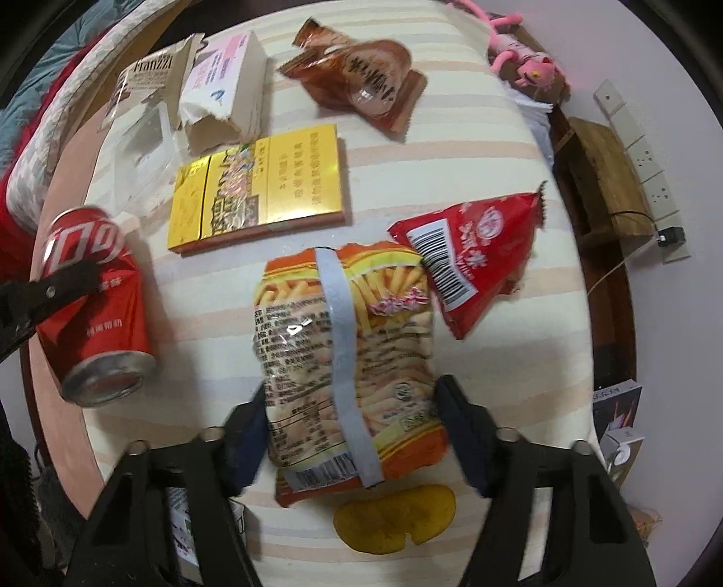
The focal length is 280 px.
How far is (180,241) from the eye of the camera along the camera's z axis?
0.406 feet

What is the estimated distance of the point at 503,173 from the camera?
0.12m

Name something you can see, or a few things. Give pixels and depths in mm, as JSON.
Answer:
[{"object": "brown wrapper", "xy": [362, 77], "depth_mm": 108}, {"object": "yellow box", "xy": [262, 190], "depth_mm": 122}, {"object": "orange snack bag", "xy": [348, 357], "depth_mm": 91}, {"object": "yellow peel-like scrap", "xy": [393, 519], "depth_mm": 105}, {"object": "striped tablecloth", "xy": [497, 352], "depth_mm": 119}, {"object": "red snack packet", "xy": [475, 258], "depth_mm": 92}]

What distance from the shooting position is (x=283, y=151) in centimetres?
12.3

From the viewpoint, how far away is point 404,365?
97 millimetres

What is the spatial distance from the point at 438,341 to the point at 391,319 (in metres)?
0.04

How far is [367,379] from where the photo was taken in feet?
0.31

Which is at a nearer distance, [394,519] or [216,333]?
[394,519]

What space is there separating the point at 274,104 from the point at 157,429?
22.1cm

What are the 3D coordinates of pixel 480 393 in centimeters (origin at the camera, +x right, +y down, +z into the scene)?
(5.6, 4.0, 11.8)

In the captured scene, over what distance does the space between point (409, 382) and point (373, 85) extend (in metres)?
0.14

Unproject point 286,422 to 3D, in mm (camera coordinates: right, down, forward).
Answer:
(-25, 39, 88)

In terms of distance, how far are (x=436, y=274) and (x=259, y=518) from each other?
0.16 m

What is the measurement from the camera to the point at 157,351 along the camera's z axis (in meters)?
0.13

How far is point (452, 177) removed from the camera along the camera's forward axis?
4.98 inches

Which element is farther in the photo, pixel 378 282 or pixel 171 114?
pixel 171 114

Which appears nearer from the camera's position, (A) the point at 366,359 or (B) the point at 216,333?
(A) the point at 366,359

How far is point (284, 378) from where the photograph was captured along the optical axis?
8.8cm
